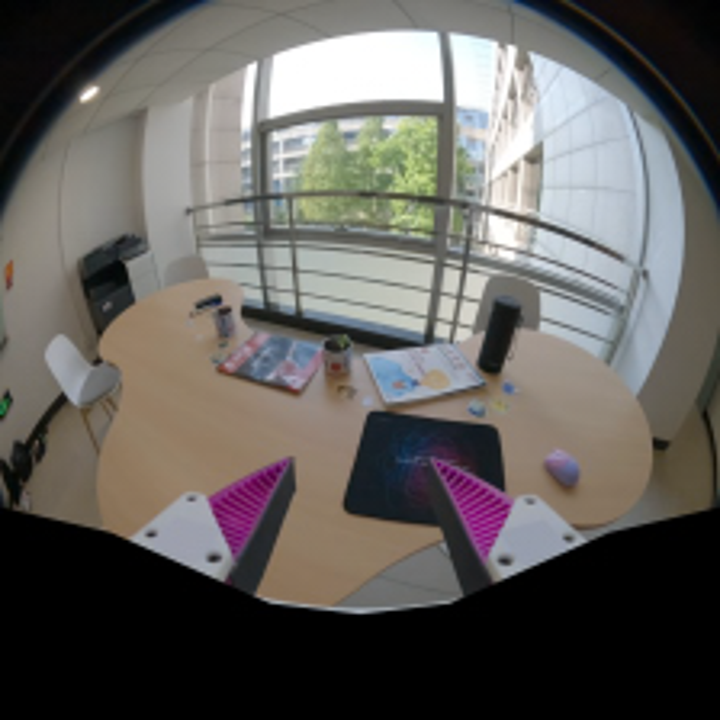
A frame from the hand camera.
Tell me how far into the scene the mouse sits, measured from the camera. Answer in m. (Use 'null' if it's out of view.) 0.43 m
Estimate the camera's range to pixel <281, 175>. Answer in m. 1.86 m
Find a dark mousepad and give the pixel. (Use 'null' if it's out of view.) <413, 461>
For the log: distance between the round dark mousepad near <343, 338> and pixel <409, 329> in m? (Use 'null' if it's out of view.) null
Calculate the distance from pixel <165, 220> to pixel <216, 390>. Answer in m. 2.45 m
